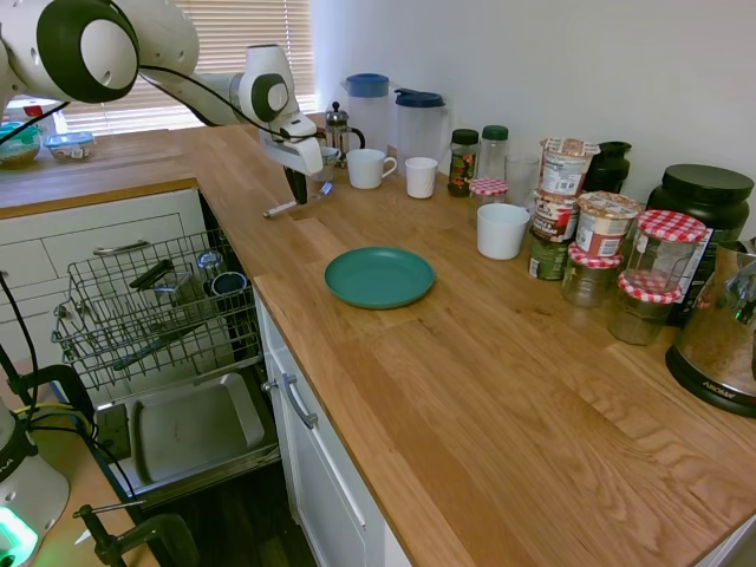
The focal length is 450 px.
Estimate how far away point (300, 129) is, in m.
0.933
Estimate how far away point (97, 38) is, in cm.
46.6
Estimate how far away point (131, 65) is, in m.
0.511
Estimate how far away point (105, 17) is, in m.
0.474
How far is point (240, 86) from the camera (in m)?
0.830
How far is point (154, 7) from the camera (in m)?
0.578
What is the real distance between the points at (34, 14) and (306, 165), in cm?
54.5
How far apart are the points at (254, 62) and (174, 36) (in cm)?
25.3
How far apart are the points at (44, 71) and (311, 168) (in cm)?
53.6
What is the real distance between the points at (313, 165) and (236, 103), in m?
0.196
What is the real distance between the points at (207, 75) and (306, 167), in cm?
24.9
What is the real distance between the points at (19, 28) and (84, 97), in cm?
7.7
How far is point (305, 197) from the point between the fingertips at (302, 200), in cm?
1.4
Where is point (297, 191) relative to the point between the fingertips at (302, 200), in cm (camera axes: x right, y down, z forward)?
-1.0, -1.5, -2.5
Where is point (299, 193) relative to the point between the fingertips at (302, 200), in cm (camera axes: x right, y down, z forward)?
-0.3, -1.1, -3.2
